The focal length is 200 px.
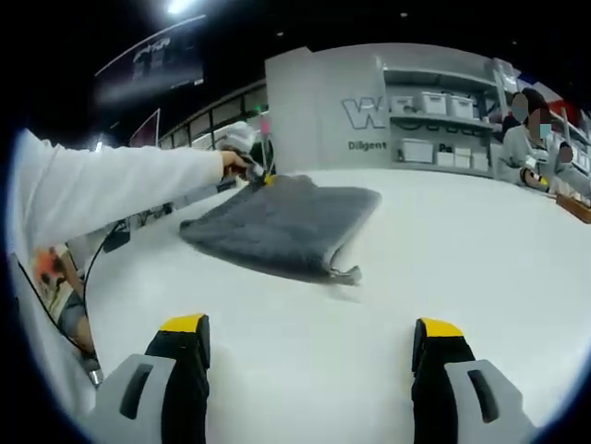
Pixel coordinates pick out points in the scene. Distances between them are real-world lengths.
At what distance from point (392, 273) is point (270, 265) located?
129 mm

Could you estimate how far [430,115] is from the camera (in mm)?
1420

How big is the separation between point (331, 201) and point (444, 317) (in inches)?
11.33

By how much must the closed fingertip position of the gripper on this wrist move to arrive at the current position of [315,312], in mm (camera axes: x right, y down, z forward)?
(-4, 9, 16)

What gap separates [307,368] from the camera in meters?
0.097

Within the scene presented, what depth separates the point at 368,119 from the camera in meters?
2.262

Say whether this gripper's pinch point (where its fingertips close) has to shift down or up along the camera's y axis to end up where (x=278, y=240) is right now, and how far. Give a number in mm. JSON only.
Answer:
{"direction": "up", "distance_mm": 43}

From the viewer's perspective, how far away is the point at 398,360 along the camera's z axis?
91 millimetres

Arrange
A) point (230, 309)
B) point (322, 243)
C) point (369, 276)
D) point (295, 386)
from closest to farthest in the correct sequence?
point (295, 386) → point (230, 309) → point (369, 276) → point (322, 243)

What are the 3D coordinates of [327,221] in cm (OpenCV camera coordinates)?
(2.9, -1.2, 27.5)

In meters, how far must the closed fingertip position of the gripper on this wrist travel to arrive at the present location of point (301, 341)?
0.027

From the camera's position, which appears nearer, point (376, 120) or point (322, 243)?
point (322, 243)

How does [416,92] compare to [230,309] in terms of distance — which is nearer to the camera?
[230,309]

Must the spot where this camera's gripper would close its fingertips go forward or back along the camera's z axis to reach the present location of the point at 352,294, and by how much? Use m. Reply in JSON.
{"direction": "forward", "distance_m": 0.030}

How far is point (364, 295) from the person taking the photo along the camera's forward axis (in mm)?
153

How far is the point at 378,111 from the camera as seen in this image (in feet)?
7.091

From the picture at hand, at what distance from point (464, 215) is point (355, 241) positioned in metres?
0.244

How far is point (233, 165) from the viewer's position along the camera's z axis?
417mm

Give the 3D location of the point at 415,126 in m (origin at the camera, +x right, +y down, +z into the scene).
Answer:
(1.442, -1.385, 2.034)

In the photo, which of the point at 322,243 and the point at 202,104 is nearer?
the point at 322,243

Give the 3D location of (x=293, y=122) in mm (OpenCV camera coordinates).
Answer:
(-193, -1539, 2481)

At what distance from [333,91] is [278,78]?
33.70 inches

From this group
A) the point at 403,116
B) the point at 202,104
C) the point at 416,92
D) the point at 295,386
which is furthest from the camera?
the point at 202,104

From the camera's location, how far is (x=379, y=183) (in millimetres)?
606

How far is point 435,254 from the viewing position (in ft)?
0.622

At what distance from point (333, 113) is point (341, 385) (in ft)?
9.436

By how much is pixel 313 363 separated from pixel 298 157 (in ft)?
9.224
